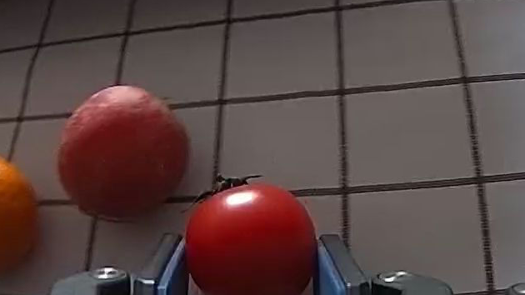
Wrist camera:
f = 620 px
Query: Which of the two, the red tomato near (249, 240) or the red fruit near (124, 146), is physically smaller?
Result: The red tomato
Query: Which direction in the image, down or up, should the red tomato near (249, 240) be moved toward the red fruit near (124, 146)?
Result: Up
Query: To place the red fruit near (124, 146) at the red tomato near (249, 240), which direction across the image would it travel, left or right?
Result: Right
